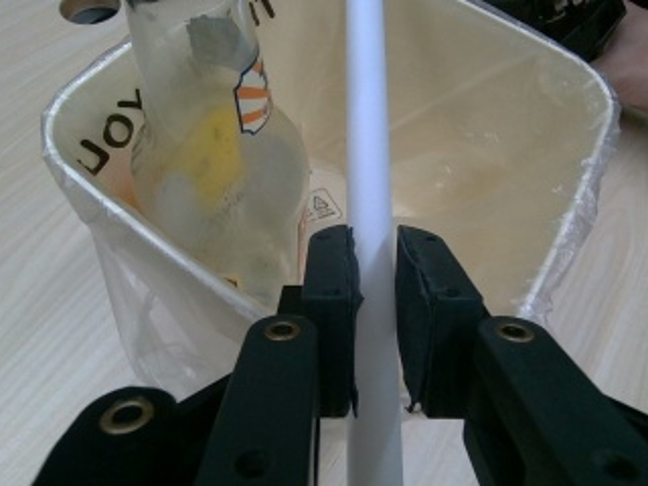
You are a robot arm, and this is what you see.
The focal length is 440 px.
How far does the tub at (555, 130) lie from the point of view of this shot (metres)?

0.184

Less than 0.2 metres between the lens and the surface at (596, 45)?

no

